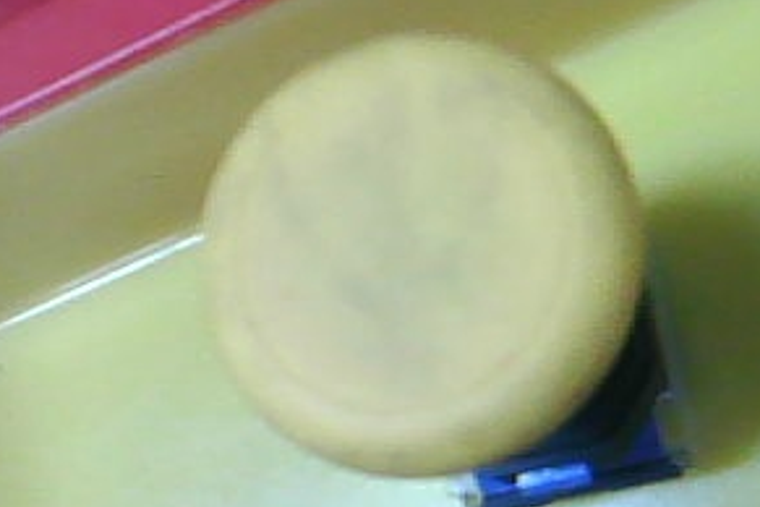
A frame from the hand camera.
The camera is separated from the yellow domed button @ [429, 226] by 10.5 centimetres.
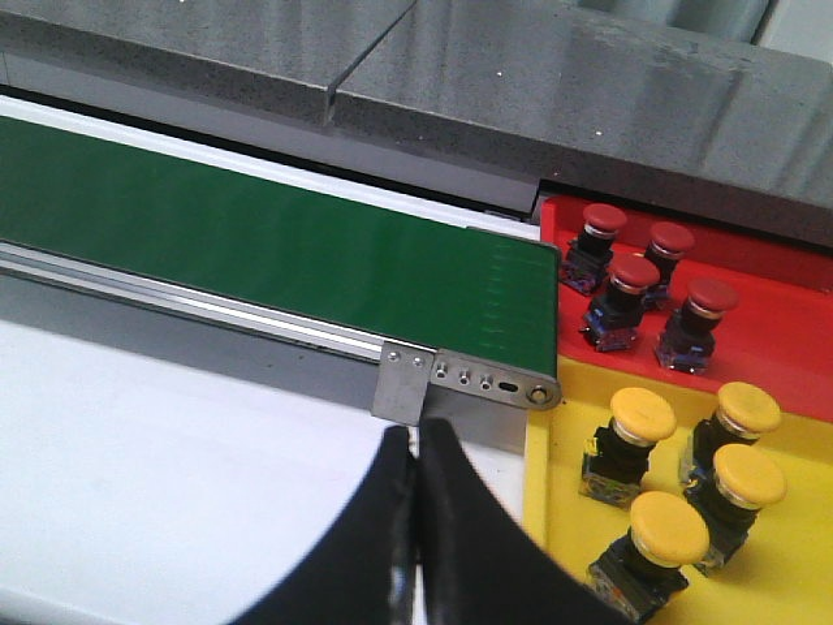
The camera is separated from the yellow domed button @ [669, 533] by 30.9 centimetres.
